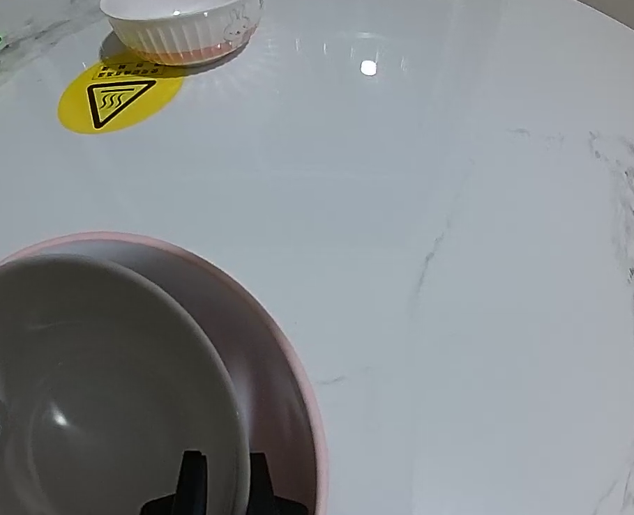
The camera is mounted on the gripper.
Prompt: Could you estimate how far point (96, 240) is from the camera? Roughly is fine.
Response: 13 cm

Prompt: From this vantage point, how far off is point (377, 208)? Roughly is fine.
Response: 24 cm

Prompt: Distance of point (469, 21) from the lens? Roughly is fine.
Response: 36 cm

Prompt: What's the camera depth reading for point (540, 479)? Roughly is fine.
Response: 17 cm

